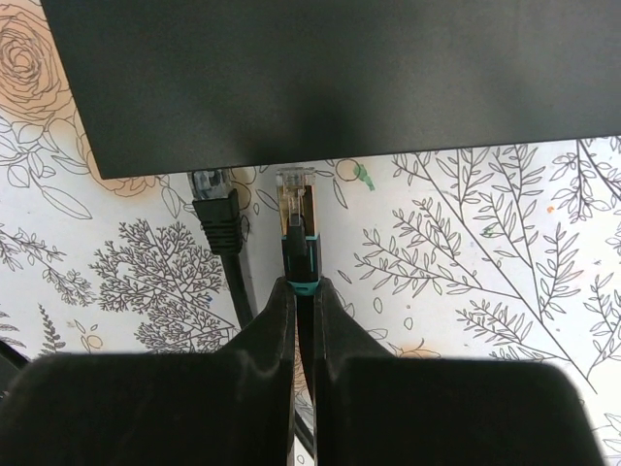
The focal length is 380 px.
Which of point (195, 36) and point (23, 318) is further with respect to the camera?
point (23, 318)

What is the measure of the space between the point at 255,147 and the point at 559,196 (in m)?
0.104

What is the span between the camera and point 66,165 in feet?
0.454

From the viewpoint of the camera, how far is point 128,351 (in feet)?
0.594

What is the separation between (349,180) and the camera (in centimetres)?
13.3

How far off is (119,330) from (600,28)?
195mm

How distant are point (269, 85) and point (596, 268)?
0.439 feet

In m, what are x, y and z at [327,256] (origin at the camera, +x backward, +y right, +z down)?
(-0.146, 0.006, 0.007)

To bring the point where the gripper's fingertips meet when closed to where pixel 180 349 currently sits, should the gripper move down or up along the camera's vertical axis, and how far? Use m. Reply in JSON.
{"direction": "down", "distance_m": 0.031}

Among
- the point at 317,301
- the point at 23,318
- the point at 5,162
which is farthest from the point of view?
the point at 23,318

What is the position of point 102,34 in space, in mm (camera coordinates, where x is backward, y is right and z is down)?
(-95, -53, -51)

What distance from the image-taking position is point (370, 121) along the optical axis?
0.100m

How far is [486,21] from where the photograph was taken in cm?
8.8

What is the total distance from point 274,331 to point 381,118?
6.0 centimetres

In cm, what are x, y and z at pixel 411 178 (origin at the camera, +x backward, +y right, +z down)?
(-13.1, 3.5, -2.0)

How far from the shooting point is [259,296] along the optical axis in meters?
0.156

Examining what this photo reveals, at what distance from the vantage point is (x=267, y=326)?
94 millimetres

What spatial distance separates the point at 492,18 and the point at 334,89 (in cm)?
4.0

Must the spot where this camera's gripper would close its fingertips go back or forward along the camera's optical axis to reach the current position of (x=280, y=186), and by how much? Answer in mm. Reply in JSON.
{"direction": "back", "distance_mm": 27}

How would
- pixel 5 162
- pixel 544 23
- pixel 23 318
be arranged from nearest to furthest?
pixel 544 23 < pixel 5 162 < pixel 23 318

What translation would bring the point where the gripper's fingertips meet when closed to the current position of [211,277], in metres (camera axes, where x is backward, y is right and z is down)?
(-0.005, -0.039, -0.003)

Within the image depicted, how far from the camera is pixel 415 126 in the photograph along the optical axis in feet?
0.326

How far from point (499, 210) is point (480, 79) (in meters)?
0.055

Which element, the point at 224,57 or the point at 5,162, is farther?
the point at 5,162

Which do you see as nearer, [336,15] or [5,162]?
[336,15]

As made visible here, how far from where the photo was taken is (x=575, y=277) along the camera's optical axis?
142mm

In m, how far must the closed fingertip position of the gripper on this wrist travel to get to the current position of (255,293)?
0.022
